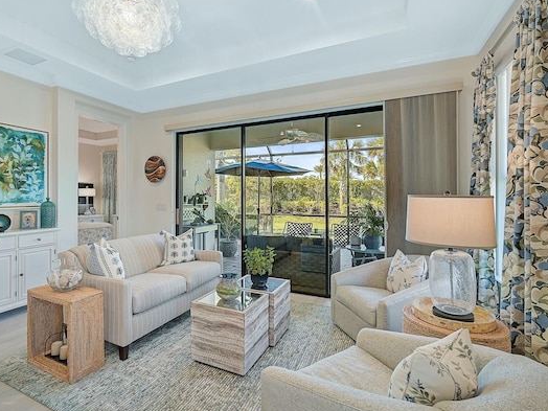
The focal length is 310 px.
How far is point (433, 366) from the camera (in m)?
1.070
